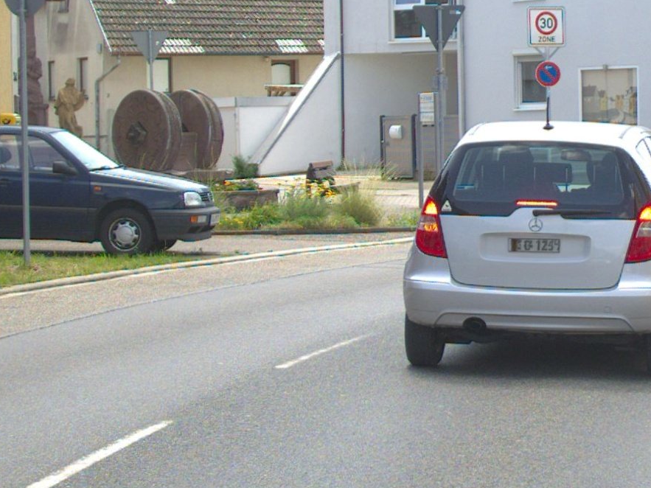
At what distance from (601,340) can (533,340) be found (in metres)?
0.45

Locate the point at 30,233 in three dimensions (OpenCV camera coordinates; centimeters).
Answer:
(-320, -12, 2762)

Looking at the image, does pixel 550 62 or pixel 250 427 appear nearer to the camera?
pixel 250 427

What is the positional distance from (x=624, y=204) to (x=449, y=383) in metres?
1.52

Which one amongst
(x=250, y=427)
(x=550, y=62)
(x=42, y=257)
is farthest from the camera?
(x=550, y=62)

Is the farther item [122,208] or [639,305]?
[122,208]

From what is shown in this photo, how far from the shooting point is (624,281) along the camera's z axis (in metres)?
15.2

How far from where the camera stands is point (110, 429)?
12734 millimetres

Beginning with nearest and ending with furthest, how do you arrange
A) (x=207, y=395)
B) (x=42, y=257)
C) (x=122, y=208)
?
(x=207, y=395) → (x=42, y=257) → (x=122, y=208)

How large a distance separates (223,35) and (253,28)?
4.08 ft

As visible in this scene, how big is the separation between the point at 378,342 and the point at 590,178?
2.98m

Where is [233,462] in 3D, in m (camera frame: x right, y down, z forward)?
(-0.42, 0.99, 11.65)

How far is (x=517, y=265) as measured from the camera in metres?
15.1

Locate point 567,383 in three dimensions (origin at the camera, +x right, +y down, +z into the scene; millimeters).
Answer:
(1467, 844, 15293)

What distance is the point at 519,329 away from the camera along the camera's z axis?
15268 millimetres

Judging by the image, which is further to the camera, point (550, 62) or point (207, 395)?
point (550, 62)

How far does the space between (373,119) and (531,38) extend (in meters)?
11.5

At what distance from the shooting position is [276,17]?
79.1 meters

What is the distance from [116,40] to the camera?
77420 millimetres

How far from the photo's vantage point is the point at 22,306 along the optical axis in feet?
67.6

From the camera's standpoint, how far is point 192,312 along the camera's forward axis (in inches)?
793

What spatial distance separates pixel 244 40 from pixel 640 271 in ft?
206

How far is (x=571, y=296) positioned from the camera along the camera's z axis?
15255 millimetres
